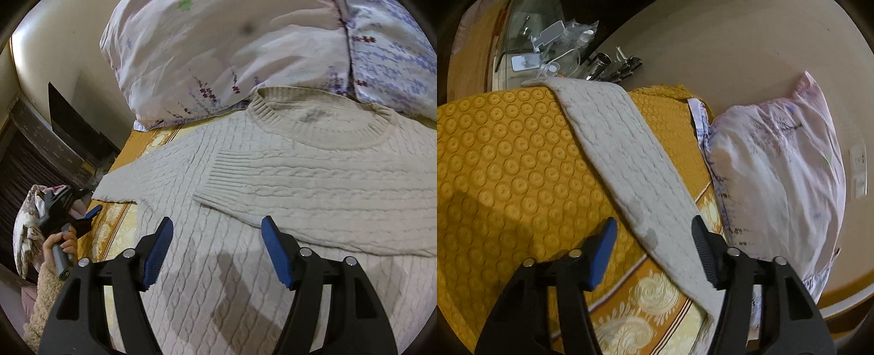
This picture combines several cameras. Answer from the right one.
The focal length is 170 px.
how far between the floral pillow seen at (778, 178) and point (591, 125)
Report lengths in centimetres. Just the number.

30.6

Given point (519, 179) and the floral pillow seen at (778, 178), return the one farther from the camera.

floral pillow seen at (778, 178)

In this picture, how far from the camera is point (705, 199)? Report lengths in centimetres. Just the number.

28.5

Can you see whether point (687, 239) or point (618, 247) is farther from the camera?

point (687, 239)

Determine whether point (591, 125) is positioned at a distance of less than 6 centimetres from the camera.

No.

Depth estimate for point (740, 164), please. Report lengths in centimetres. Just the number.

27.8

In this picture, how far from the camera is point (604, 164)? Report lengths in centimetres. Just the number.

12.0

How far is point (740, 164) from point (618, 247)? Report lengths in centimetres. Just the number.

25.4

